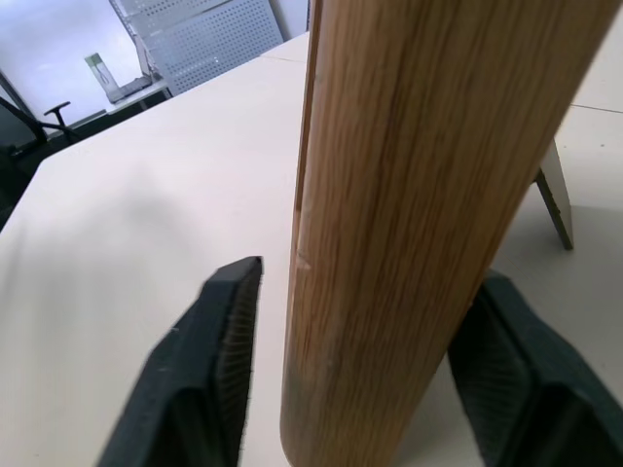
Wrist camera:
[INFO] closer to camera (the surface at x=326, y=164 vs the surface at x=54, y=424): surface at x=326, y=164
[INFO] closer to camera (the surface at x=521, y=132 vs the surface at x=342, y=395): surface at x=521, y=132
[INFO] point-to-point distance the surface at x=350, y=233–the surface at x=521, y=132 (cm): 2.9
[INFO] the surface at x=487, y=282 z-depth (cm): 7.6
[INFO] the surface at x=350, y=233 z-depth (cm): 6.2
[INFO] Euclidean distance the surface at x=326, y=164 to the surface at x=342, y=395 (cm): 5.0
[INFO] the surface at x=317, y=142 depth value (cm): 6.2
